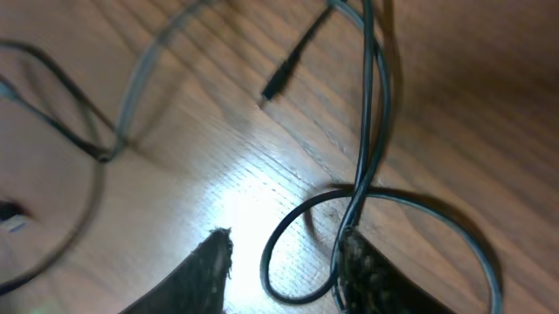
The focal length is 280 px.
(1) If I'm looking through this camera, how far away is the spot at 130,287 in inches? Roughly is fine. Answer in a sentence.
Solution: Seen from the camera, the spot at 130,287 lies at a depth of 9 inches.
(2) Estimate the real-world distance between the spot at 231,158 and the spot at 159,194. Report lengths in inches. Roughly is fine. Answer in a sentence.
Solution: Going straight from the spot at 231,158 to the spot at 159,194 covers 3 inches.
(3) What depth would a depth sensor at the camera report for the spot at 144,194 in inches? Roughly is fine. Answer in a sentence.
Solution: The estimated depth of the spot at 144,194 from the camera is 8 inches.
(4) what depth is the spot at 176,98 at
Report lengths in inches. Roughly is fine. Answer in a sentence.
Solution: The depth of the spot at 176,98 is 8 inches.
